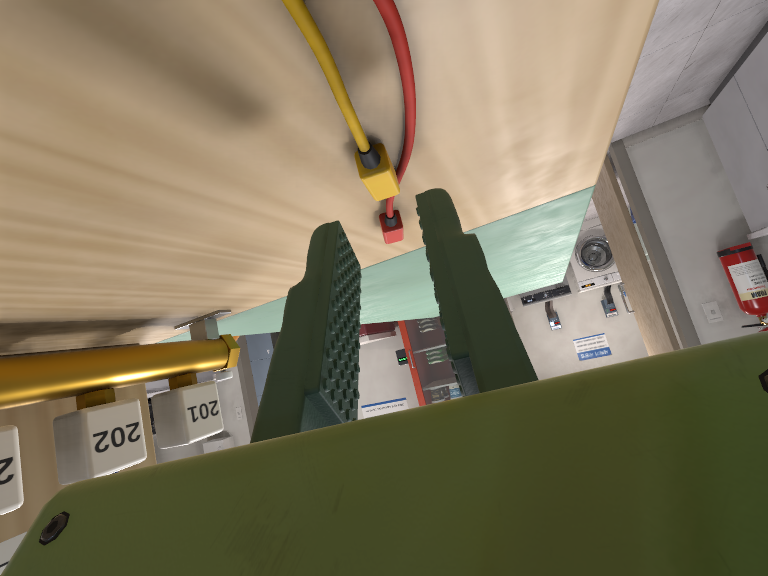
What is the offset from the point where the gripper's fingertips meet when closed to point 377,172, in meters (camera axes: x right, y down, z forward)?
(-0.003, -0.017, 0.003)

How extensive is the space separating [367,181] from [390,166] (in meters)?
0.011

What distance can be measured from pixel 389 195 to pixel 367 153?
0.113 ft

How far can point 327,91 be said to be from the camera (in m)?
0.113

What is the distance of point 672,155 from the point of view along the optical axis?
7.577 ft

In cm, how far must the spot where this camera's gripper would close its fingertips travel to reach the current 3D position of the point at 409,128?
3.2

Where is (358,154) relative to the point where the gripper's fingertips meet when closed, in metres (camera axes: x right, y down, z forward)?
(-0.010, -0.025, 0.005)

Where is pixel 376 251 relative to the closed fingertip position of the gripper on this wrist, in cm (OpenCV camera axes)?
(-0.7, -0.2, 16.6)

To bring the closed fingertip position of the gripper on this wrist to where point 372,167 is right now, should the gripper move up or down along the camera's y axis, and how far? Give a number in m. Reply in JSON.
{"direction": "up", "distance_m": 0.019}

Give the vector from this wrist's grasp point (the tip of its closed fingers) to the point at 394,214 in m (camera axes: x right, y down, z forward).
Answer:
(0.006, -0.014, 0.070)

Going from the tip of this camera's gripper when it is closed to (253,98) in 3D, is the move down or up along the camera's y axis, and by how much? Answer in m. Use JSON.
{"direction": "up", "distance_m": 0.027}

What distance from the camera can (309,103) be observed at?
0.117 metres

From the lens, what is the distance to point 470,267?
0.283 feet

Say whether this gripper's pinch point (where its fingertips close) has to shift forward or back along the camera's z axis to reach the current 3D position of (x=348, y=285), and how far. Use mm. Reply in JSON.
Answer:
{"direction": "back", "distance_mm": 28}

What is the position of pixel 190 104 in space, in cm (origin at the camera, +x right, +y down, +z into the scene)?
(-5.5, -5.2, 10.5)

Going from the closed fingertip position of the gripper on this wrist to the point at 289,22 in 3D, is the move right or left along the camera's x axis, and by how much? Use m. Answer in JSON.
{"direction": "left", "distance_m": 0.023}

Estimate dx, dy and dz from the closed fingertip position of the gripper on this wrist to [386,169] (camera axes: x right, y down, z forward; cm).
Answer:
(0.1, -1.8, 0.2)

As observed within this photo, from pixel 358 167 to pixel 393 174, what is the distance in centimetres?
1.5

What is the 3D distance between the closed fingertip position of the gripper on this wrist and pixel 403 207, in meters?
0.085

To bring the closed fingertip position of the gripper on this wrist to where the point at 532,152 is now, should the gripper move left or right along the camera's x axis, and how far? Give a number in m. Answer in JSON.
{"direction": "right", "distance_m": 0.077}
